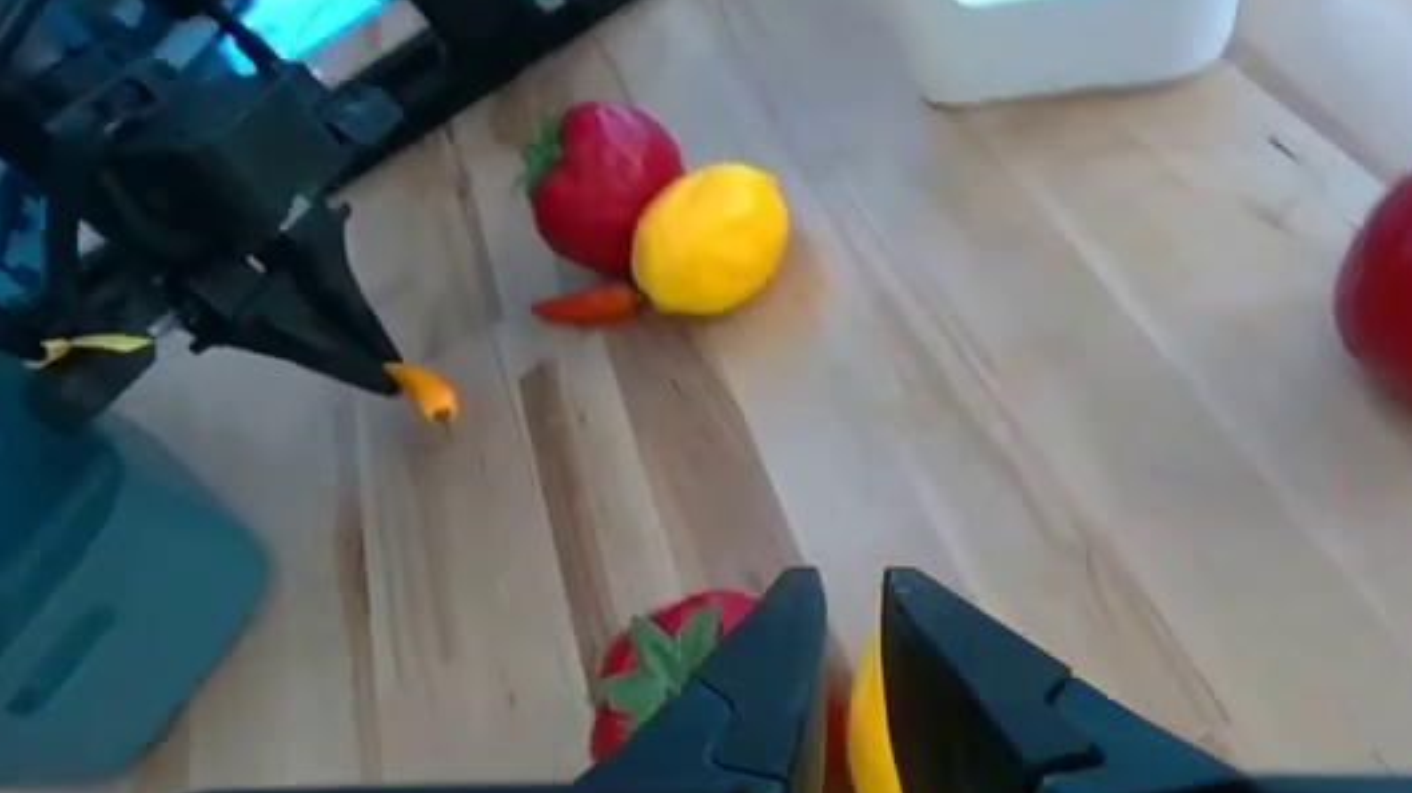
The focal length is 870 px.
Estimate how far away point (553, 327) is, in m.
0.39
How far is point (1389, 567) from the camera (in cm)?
22.6
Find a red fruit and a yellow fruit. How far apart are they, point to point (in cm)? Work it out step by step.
Red fruit: at (601, 161), depth: about 34.0 cm
Yellow fruit: at (716, 222), depth: about 32.4 cm
Gap across the image: about 5.5 cm
Depth gap = 34.0 - 32.4 = 1.6 cm
Straight-line distance = sqrt(gap across the image^2 + depth gap^2) = sqrt(5.5^2 + 1.6^2) = 5.7 cm
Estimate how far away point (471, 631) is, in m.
0.33
